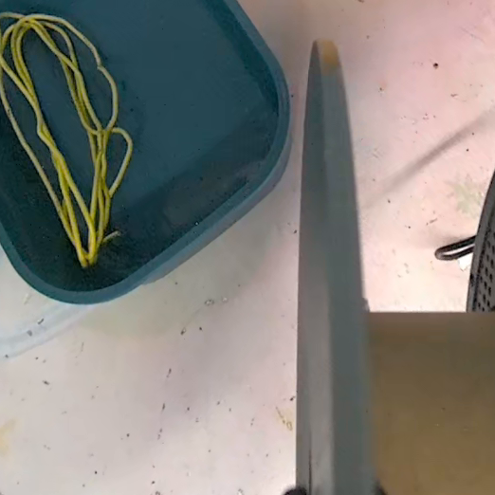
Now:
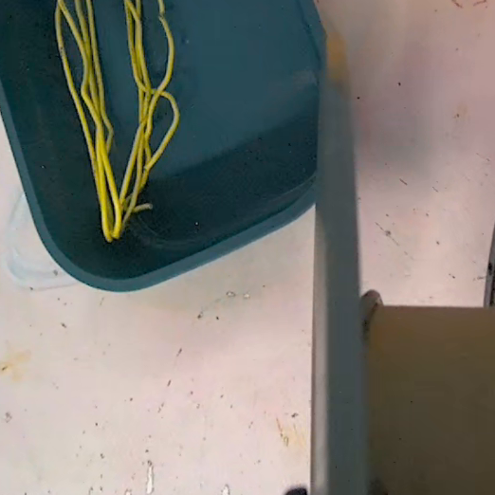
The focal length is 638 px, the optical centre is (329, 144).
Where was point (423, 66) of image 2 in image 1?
[343, 56]
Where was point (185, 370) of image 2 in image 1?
[177, 389]
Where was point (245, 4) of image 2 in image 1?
[175, 40]
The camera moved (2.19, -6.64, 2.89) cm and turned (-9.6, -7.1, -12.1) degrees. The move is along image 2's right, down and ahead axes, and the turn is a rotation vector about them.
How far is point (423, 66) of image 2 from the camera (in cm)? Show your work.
In image 1: (343, 56)
Lens distortion: small, but non-square pixels can throw off triangulation
Depth by eye ~ 34.2 cm
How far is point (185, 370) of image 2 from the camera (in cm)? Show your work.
In image 1: (177, 389)
Lens distortion: small, but non-square pixels can throw off triangulation
Depth by eye ~ 35.6 cm
